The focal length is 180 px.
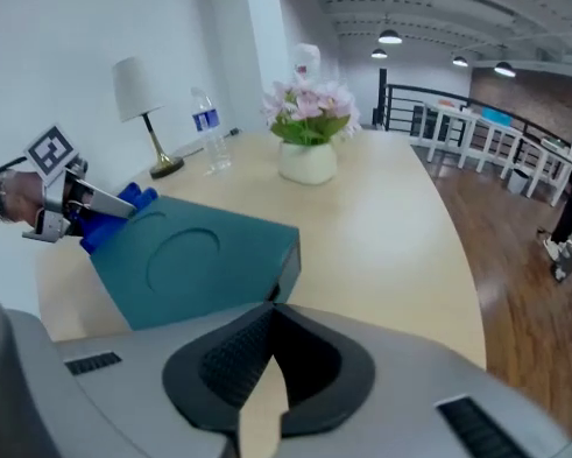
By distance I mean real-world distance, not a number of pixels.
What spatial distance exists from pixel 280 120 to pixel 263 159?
198 mm

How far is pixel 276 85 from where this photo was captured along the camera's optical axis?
0.827 ft

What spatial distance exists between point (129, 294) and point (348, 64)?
5803 mm

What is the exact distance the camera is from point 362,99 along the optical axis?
12.771ft

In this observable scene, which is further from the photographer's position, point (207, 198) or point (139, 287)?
point (207, 198)

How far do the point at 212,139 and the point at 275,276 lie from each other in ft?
1.369

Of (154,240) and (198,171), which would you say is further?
(198,171)

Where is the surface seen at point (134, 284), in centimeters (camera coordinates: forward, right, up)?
(13.5, -14.6, -5.7)

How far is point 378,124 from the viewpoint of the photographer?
10.475ft

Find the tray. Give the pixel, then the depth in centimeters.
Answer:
[190, 253], 15.6 centimeters

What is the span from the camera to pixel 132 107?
1.081 feet

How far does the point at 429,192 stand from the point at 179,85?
1.114 m

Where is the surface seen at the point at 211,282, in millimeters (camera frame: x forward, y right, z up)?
(134, -60, -44)

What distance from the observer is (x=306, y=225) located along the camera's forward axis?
0.882 feet

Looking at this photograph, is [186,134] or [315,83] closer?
[315,83]

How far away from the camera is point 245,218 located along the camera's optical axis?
0.598 ft

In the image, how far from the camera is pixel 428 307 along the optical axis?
15.7 centimetres

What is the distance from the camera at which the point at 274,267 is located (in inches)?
5.50
